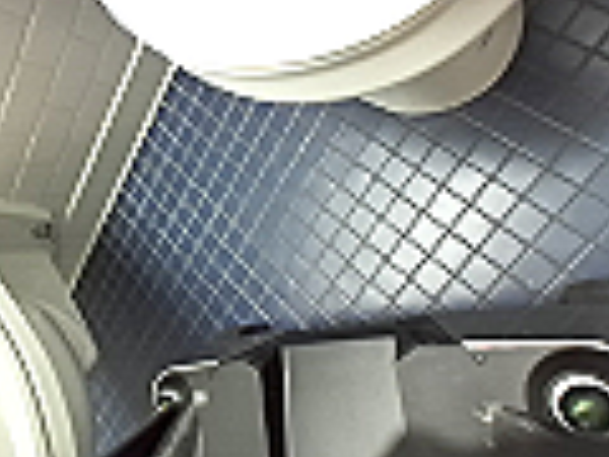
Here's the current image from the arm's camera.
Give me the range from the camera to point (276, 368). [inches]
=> Looks like 24.7 inches.
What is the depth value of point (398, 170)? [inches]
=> Approximately 30.8 inches.
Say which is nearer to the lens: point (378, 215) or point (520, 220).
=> Point (520, 220) is closer.
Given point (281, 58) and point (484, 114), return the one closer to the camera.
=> I'd say point (281, 58).
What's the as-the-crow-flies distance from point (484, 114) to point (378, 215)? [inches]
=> Somewhere around 9.2 inches.
